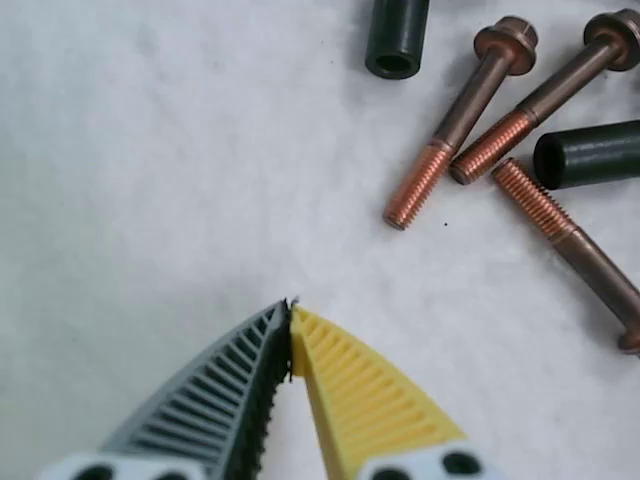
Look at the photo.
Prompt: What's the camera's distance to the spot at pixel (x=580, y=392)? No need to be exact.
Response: About 6 in.

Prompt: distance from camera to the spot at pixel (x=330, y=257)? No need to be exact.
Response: About 6 in.

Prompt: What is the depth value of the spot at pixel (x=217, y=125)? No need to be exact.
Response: About 7 in.

